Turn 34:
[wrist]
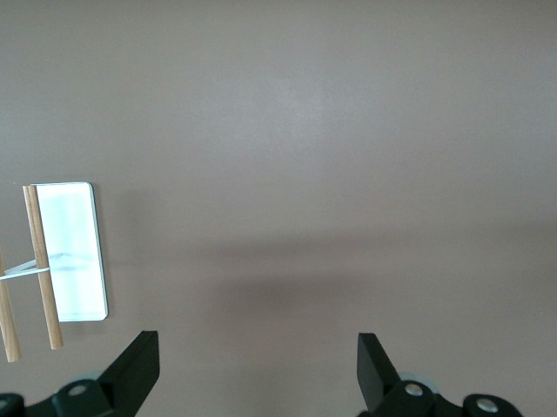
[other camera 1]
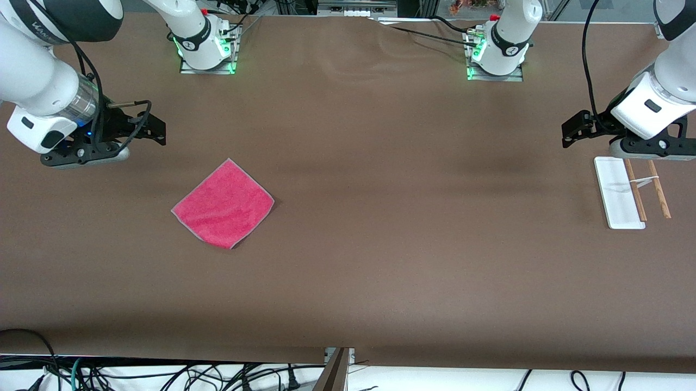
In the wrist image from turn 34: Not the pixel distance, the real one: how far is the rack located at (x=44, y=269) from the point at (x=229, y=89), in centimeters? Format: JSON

{"result_cm": 38.3}

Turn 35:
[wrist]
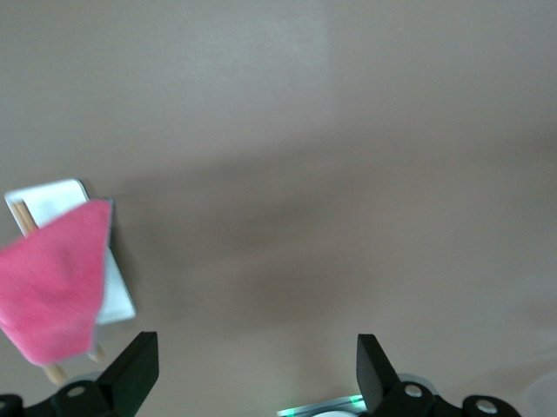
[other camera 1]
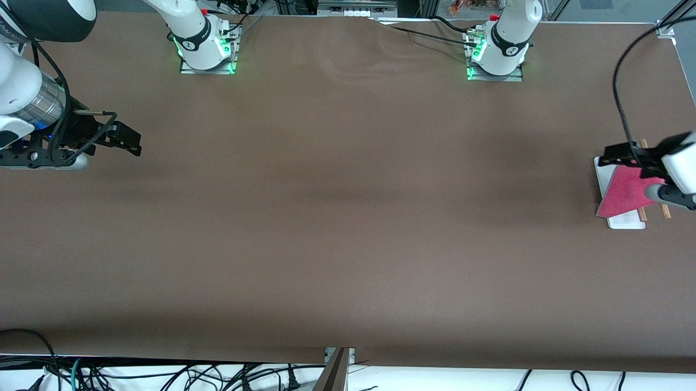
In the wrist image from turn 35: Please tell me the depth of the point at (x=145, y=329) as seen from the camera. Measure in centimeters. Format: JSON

{"result_cm": 58.1}

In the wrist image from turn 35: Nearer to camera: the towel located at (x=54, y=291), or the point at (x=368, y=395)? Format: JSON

{"result": "point at (x=368, y=395)"}

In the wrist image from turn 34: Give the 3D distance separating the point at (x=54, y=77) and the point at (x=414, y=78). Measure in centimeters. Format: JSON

{"result_cm": 56.8}

